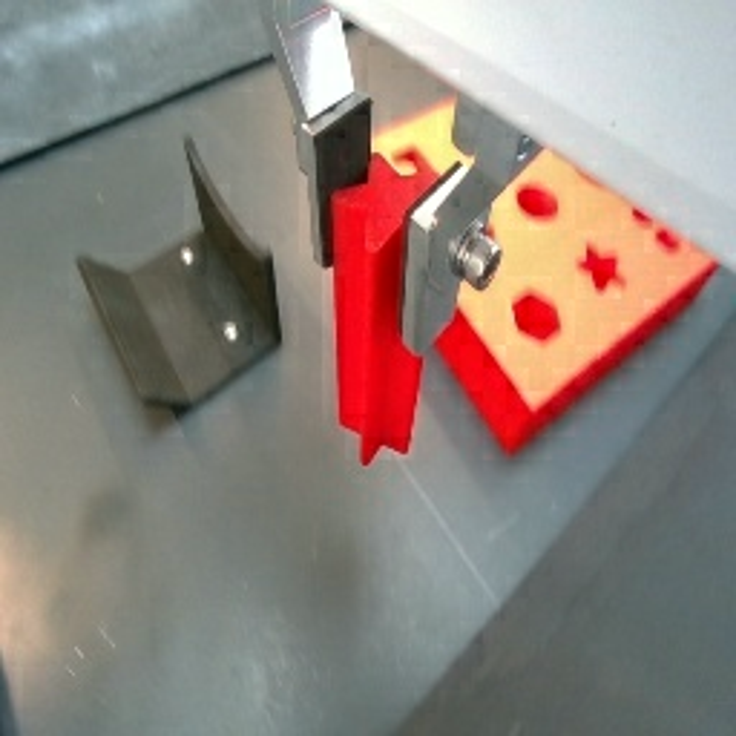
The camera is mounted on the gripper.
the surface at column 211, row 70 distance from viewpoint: 19.9 inches
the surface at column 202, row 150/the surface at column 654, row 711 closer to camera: the surface at column 654, row 711
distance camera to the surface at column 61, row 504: 11.4 inches
